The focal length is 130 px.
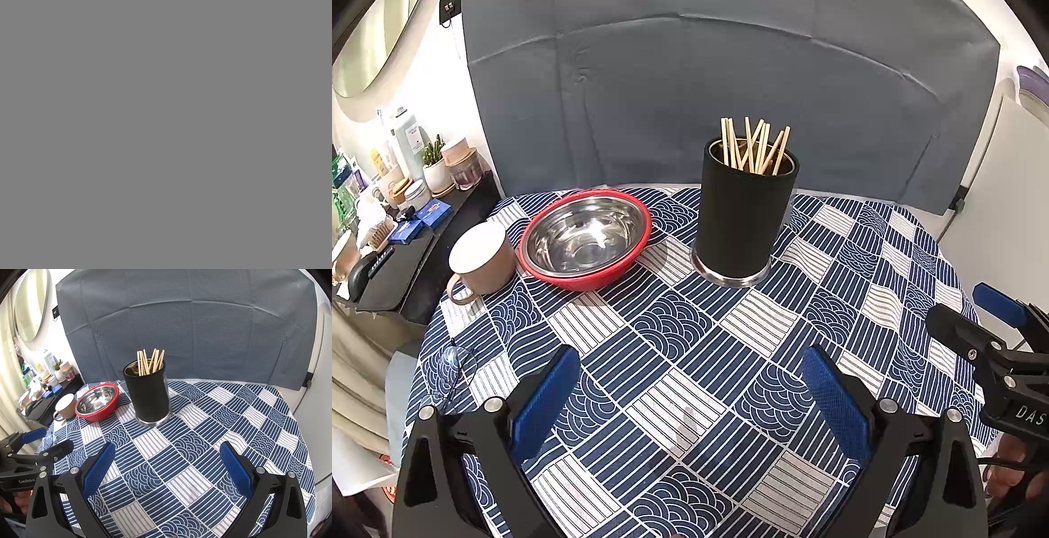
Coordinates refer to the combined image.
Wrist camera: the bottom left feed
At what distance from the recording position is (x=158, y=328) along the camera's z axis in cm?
39.0

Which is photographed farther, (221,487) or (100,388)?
(100,388)

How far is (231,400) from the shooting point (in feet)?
1.367

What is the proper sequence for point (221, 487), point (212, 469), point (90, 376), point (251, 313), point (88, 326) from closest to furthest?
1. point (221, 487)
2. point (212, 469)
3. point (251, 313)
4. point (88, 326)
5. point (90, 376)

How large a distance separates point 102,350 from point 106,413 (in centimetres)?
28.9

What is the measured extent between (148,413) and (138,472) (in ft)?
0.513

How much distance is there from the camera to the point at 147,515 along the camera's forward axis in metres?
0.190

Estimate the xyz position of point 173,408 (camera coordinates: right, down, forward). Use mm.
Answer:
(22, 17, 416)

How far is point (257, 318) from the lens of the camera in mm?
281

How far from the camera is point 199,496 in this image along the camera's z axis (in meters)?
0.214

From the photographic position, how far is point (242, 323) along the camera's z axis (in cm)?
31.5

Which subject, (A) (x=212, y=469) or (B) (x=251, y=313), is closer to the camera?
(A) (x=212, y=469)

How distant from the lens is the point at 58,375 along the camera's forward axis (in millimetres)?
524

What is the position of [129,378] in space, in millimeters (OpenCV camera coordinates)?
(-82, -56, 284)

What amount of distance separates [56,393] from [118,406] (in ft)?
1.217

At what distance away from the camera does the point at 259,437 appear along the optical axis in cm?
29.1

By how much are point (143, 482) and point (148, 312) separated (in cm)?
48.9
